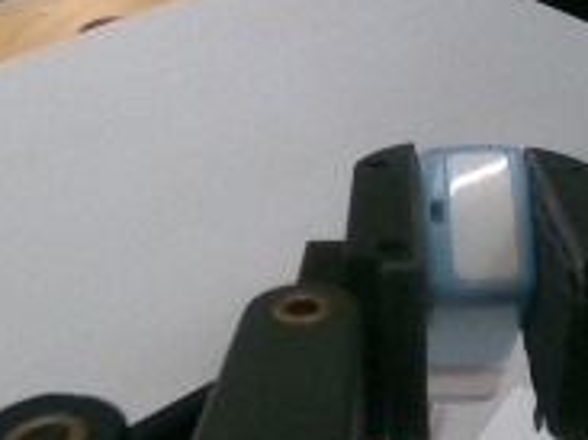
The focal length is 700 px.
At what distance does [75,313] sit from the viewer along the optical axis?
0.956 feet

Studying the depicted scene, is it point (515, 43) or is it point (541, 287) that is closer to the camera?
point (541, 287)

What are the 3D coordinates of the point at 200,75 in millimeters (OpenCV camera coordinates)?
(-51, -83, 426)

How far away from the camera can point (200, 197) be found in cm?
34.6

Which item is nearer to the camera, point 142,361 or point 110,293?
point 142,361

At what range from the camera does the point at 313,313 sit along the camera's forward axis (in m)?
0.08

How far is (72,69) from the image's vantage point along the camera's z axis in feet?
1.39

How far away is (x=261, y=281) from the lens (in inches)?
12.10

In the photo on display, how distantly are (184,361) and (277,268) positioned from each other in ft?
0.20

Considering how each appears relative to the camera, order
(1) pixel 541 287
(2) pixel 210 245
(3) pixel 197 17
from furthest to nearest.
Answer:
(3) pixel 197 17
(2) pixel 210 245
(1) pixel 541 287

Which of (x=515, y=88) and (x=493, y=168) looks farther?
(x=515, y=88)

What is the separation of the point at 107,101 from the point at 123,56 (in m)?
0.05

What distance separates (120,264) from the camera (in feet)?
1.02

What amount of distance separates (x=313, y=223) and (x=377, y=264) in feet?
0.82

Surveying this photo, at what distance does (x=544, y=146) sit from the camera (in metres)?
0.39

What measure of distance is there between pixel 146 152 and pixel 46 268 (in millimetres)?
85

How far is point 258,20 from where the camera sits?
0.48m

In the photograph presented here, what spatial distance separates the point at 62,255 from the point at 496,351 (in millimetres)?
243

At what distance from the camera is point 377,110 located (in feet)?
1.35

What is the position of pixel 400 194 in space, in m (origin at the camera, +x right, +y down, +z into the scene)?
(0.015, -0.004, 0.100)

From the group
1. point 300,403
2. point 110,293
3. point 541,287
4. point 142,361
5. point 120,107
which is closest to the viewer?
point 300,403

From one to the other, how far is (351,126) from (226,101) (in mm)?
71

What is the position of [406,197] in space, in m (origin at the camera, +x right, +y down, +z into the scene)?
(0.016, -0.003, 0.100)
